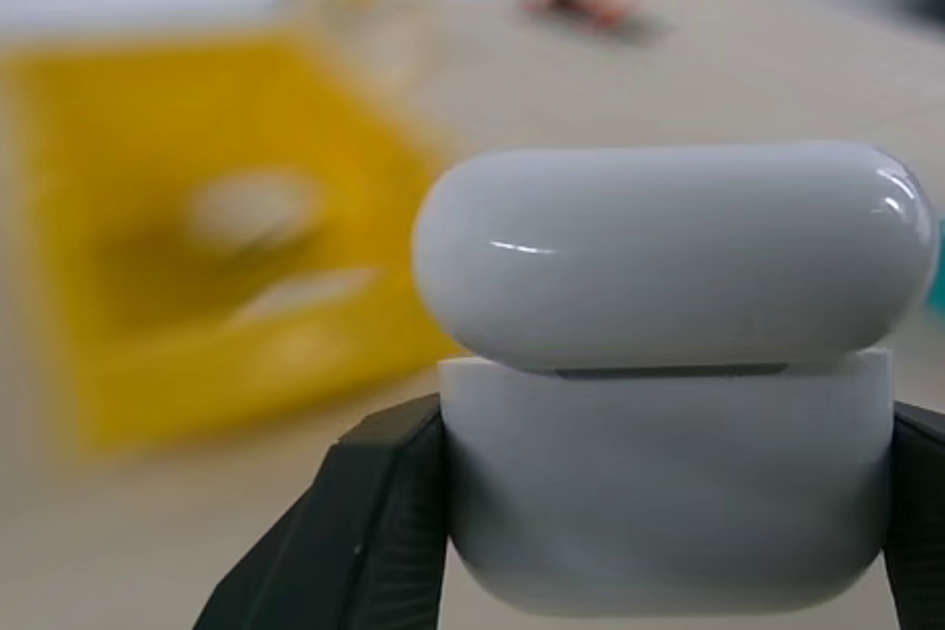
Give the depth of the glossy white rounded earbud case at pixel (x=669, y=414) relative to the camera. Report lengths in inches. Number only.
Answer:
3
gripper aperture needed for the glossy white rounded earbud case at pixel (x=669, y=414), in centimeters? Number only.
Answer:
5
